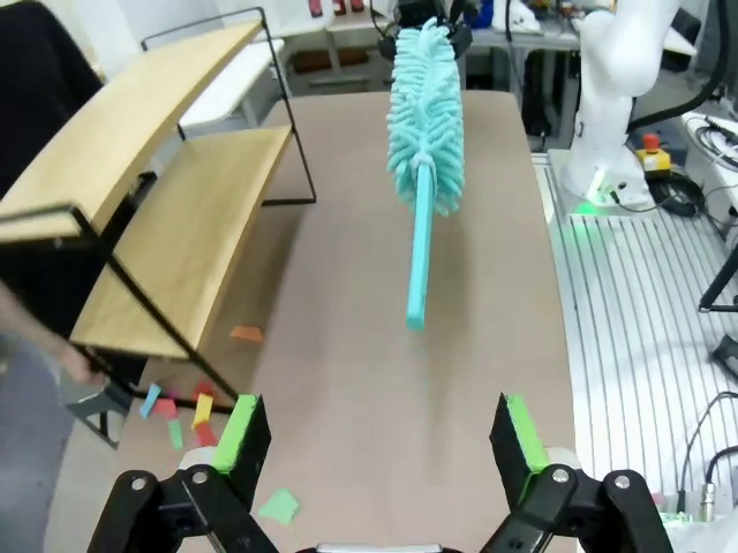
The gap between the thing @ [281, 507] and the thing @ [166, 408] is 7 in.
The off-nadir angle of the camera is 39 deg.
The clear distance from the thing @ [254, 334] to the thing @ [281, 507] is 8 in.
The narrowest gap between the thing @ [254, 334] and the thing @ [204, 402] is 4 in.
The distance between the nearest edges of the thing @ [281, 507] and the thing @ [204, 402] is 5 in.
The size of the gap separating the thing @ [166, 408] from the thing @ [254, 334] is 5 in.
